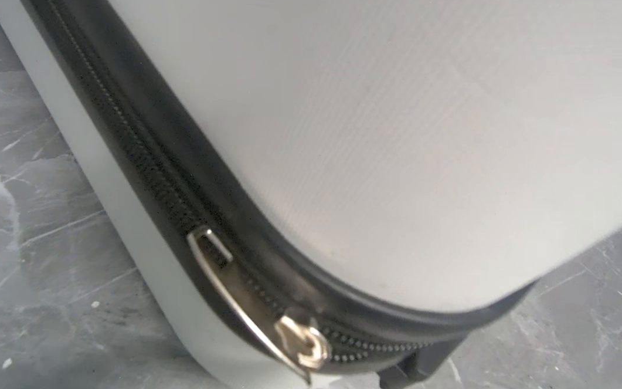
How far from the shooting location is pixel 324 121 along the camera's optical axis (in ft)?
0.21

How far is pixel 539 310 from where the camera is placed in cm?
28.0

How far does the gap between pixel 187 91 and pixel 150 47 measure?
0.02m

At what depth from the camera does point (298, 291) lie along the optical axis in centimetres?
8.3

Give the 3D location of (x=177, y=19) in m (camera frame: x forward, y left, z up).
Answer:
(0.080, 0.029, 0.035)

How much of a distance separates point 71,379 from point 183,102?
0.440 ft

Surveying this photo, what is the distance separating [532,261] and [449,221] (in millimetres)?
22

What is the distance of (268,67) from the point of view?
68 millimetres

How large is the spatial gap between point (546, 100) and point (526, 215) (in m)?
0.02

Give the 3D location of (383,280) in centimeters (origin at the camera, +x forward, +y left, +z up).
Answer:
(7.9, -1.3, -1.6)

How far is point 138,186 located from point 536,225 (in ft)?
0.30

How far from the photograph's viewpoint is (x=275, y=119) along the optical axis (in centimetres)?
7.1

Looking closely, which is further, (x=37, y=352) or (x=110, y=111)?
(x=37, y=352)

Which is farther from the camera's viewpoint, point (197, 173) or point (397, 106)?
point (197, 173)

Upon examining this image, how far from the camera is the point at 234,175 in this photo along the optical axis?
8.4 cm

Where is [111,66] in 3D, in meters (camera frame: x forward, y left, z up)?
(0.098, 0.054, 0.032)

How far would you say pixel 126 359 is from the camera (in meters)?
0.17

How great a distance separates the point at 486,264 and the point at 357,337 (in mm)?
30

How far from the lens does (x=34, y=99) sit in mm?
230

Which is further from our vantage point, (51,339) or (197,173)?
(51,339)

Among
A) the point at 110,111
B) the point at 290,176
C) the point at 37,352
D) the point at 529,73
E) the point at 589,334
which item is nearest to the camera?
the point at 529,73

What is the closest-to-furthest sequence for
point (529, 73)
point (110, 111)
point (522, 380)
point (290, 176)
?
1. point (529, 73)
2. point (290, 176)
3. point (110, 111)
4. point (522, 380)

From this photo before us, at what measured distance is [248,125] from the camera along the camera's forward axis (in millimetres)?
76
